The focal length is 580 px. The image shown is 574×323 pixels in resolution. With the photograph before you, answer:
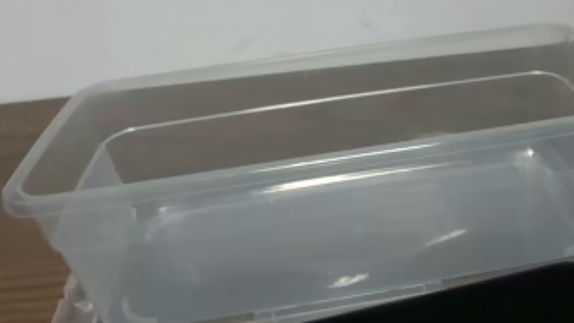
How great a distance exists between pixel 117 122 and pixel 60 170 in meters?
0.07

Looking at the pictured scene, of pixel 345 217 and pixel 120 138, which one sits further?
pixel 120 138

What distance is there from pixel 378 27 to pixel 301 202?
343 mm

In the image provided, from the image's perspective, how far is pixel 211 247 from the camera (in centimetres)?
29.8

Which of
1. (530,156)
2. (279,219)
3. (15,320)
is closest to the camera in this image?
(530,156)

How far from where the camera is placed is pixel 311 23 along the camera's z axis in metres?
0.58

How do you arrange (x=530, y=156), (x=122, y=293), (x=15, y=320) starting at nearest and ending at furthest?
(x=530, y=156) → (x=122, y=293) → (x=15, y=320)

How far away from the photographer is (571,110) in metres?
0.34

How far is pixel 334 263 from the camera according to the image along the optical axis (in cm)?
30.6

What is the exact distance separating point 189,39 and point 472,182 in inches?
15.56

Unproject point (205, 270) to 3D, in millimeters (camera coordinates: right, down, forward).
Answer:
(-39, 56, 308)

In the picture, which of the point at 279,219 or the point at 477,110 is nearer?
the point at 279,219

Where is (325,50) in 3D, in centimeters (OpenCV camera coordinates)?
(4.2, -11.4, 58.9)

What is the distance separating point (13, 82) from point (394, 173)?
0.49 m

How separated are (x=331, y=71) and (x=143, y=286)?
16.9cm

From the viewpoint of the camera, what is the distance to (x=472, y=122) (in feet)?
1.27

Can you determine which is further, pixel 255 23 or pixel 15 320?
pixel 255 23

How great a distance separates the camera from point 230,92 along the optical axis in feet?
1.26

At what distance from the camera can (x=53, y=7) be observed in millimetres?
591

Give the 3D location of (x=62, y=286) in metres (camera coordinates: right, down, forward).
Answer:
(-0.135, 0.077, 0.388)

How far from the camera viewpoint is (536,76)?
360 millimetres

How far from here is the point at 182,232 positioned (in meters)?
0.29

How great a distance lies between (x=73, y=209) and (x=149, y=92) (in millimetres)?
120
